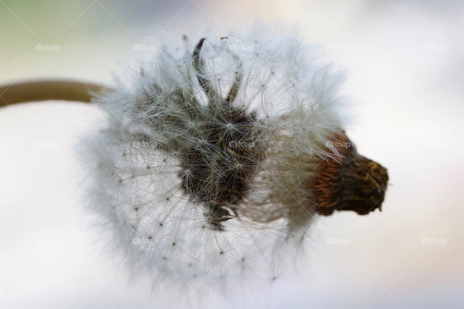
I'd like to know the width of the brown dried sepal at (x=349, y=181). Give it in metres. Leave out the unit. 0.010
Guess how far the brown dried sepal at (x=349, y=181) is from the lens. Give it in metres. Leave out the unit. 0.060
